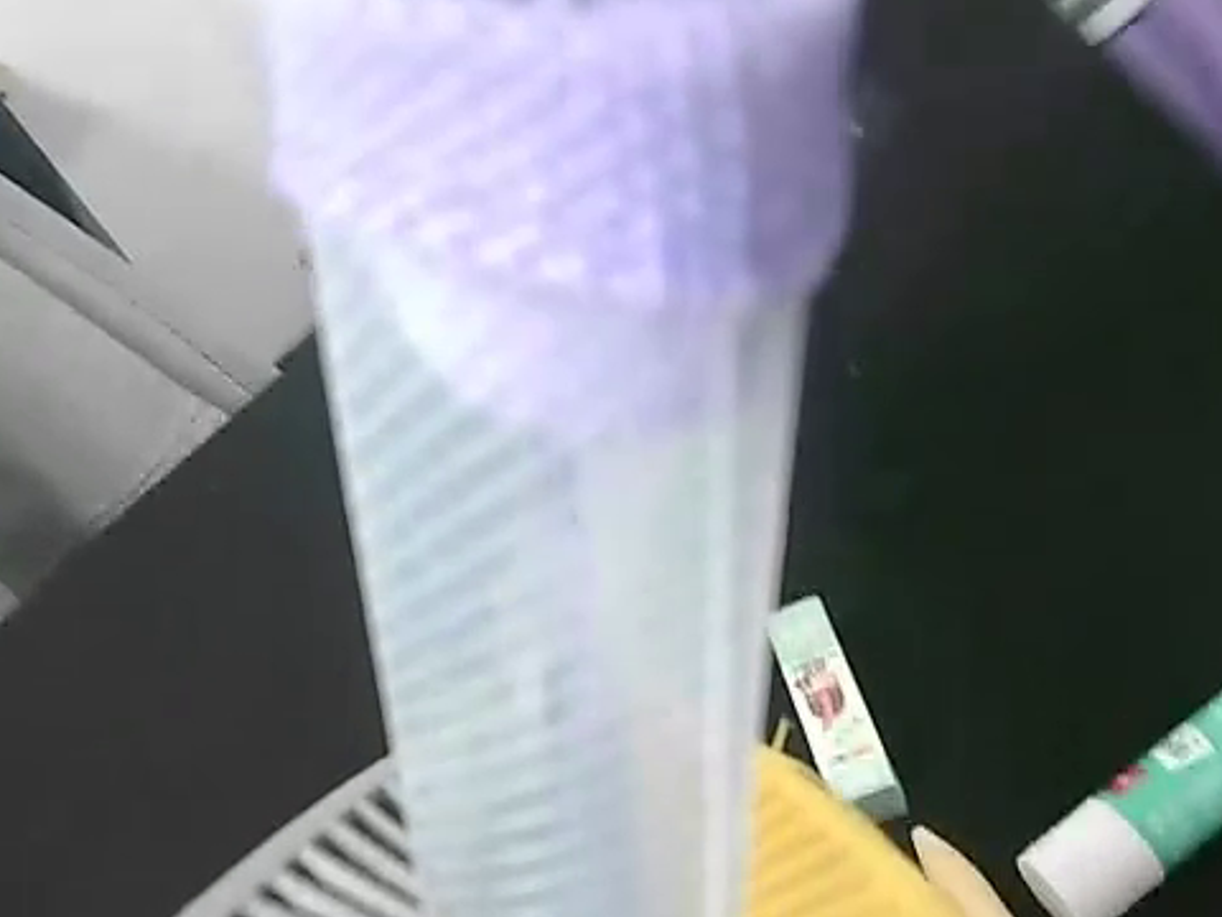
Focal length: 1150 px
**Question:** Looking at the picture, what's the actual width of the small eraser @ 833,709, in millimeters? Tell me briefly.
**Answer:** From the image, the width of the small eraser @ 833,709 is estimated at 17 mm.

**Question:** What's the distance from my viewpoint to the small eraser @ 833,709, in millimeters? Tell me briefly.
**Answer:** The distance from the camera to the small eraser @ 833,709 is 300 mm.

